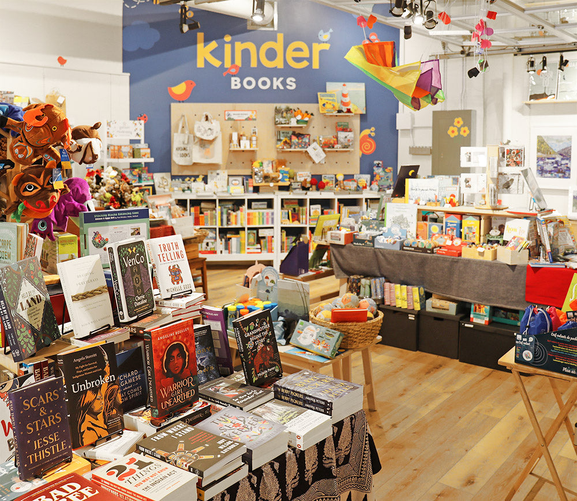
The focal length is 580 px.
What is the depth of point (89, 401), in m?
1.882
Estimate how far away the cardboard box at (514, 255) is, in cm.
474.6
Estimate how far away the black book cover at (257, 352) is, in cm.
237.3
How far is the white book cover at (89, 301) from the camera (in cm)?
215.2
